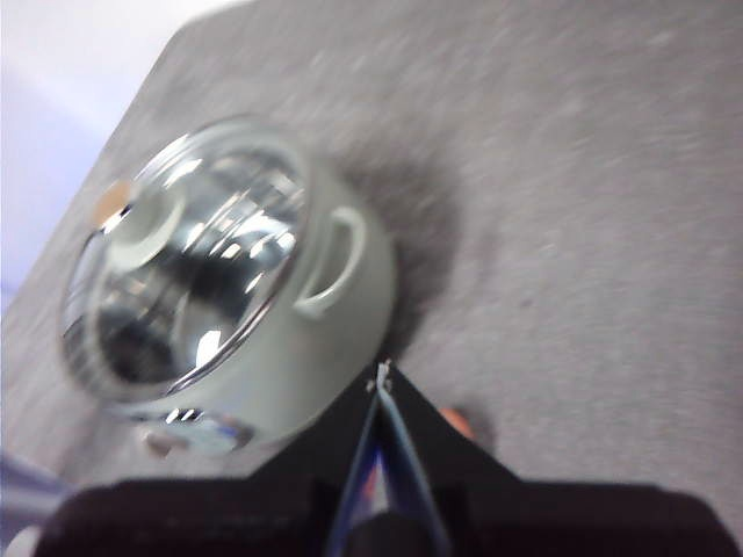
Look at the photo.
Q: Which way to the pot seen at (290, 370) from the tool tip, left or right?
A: The answer is left.
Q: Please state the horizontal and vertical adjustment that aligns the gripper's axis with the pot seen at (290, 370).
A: Move the gripper 58 mm to the left and 109 mm down.
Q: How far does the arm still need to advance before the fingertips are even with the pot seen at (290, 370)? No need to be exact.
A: The pot seen at (290, 370): 183 mm.
